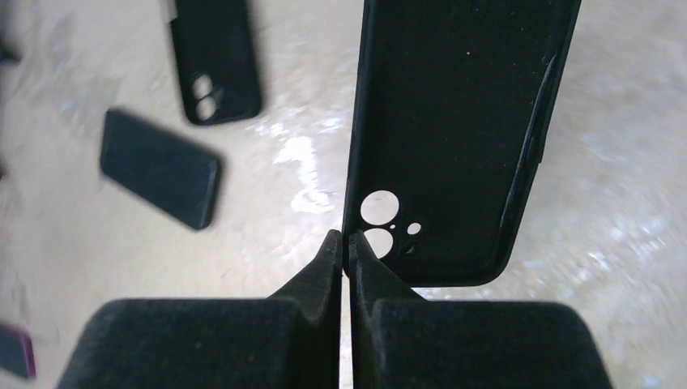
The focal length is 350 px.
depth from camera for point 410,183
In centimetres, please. 14.5
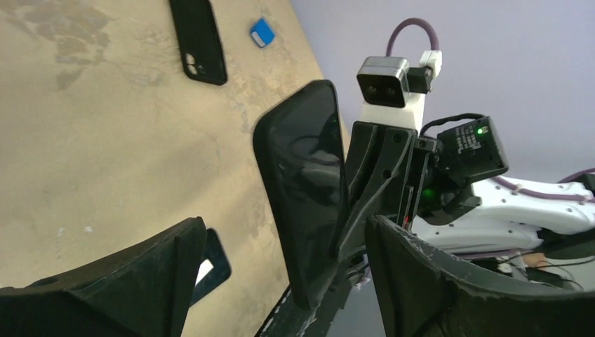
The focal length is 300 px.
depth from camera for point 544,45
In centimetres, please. 57.4
